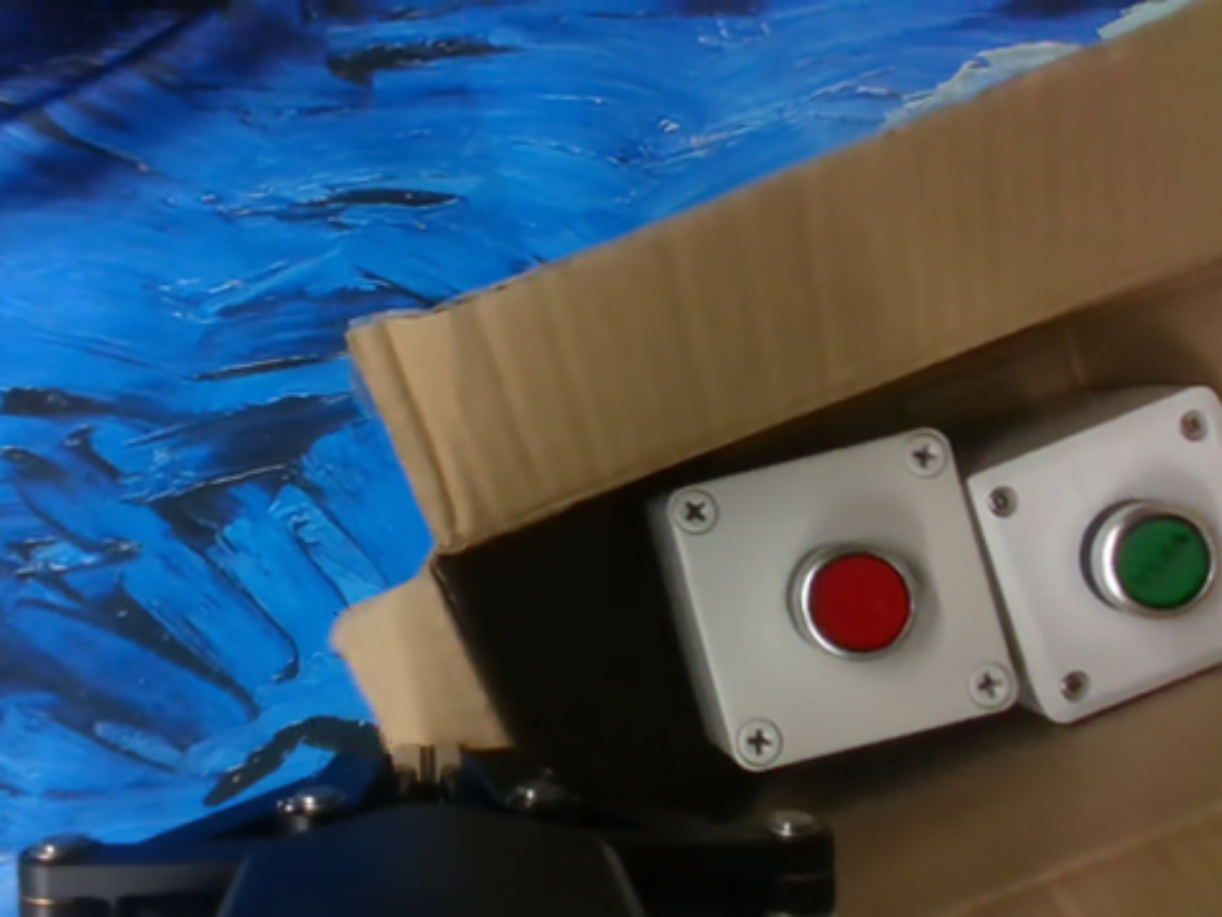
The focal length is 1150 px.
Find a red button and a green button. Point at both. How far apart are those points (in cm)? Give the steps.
Red button: pixel (856, 604), depth ≈ 28.2 cm
Green button: pixel (1162, 561), depth ≈ 28.9 cm
Gap in the image plane ≈ 7.9 cm
Depth gap = 28.9 − 28.2 = 0.7 cm
Distance = √(gap in the image plane² + depth gap²) = √(7.9² + 0.7²) = 7.9 cm
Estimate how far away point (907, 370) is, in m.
0.242
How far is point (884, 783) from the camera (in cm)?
31.5
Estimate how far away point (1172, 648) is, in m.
0.299
